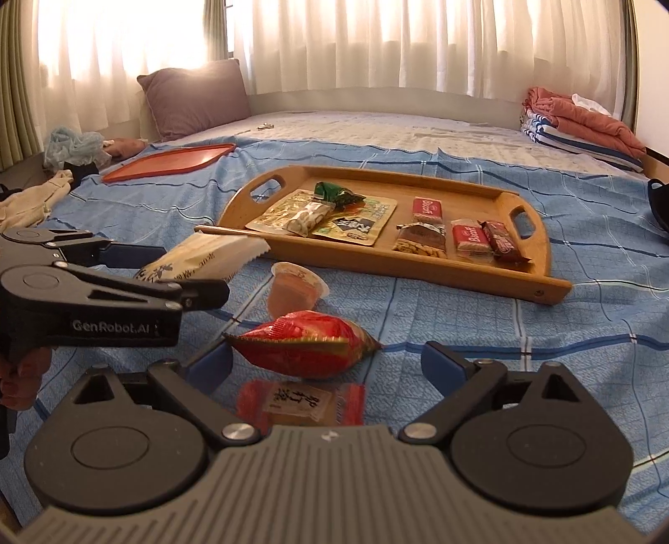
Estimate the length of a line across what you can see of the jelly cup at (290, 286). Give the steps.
True span: about 3.9 cm
Opposite edges: (269, 292), (321, 279)
Span in the image = sqrt((321 - 269)^2 + (292 - 279)^2) = 54 px
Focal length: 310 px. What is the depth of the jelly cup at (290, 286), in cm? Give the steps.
Depth = focal length * true span / span in the image = 310 * 3.9 / 54 = 22.4 cm
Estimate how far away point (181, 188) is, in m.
0.501
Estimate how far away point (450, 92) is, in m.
1.287
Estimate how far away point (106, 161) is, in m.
0.883
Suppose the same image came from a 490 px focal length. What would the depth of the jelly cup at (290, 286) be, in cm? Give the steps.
Depth = focal length * true span / span in the image = 490 * 3.9 / 54 = 35.4 cm
